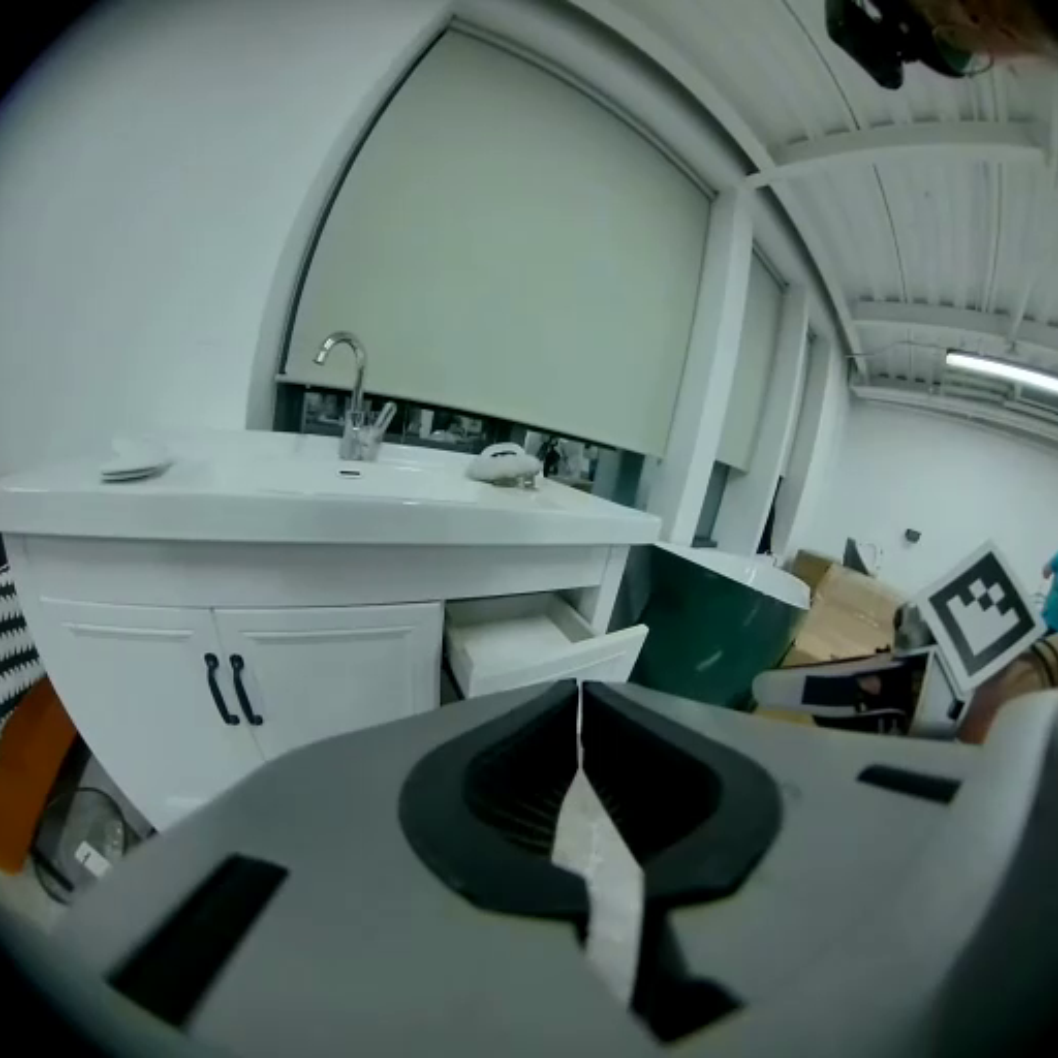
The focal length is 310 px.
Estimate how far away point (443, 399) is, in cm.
92.8
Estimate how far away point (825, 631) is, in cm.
101.6
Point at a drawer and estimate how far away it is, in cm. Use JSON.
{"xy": [519, 641], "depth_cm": 56.4}
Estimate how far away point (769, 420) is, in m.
2.076
